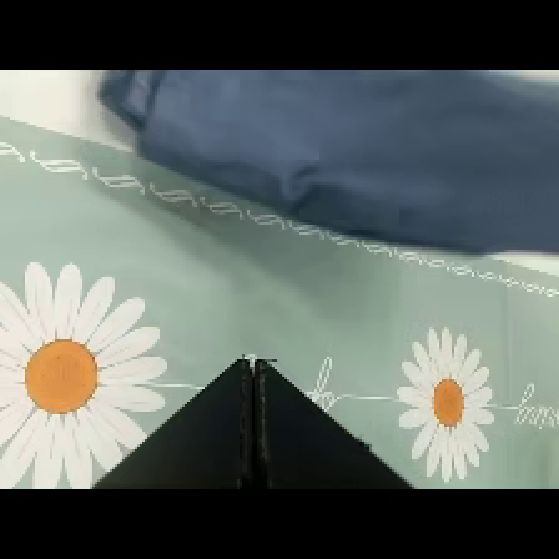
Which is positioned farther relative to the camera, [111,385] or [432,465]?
[432,465]

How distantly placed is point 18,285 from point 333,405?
22.1 centimetres

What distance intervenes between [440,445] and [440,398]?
3.7 cm

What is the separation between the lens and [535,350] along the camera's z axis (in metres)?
0.565

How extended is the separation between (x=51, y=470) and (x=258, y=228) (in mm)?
193

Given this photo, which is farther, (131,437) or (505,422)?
(505,422)

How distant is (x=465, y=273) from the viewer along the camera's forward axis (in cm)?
52.0

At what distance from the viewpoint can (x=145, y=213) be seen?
13.89 inches

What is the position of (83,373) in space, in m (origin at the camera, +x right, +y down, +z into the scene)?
(-0.094, 0.045, 0.320)

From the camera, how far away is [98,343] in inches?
12.85

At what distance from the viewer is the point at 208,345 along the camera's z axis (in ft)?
1.198

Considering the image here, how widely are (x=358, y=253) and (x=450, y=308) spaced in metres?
0.110

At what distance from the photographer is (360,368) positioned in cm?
43.5

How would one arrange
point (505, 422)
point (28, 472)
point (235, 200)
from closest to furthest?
point (28, 472)
point (235, 200)
point (505, 422)

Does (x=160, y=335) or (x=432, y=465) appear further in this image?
(x=432, y=465)

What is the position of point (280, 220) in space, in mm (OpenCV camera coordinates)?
(14, -47, 410)

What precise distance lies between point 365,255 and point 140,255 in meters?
0.182

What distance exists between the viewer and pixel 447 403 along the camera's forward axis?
0.485 m

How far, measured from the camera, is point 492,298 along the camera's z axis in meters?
0.537

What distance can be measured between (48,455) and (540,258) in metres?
0.490

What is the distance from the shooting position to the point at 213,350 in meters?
0.367

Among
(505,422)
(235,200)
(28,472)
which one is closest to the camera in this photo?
(28,472)

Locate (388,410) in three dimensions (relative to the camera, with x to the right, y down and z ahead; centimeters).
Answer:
(9.5, 9.0, 44.6)
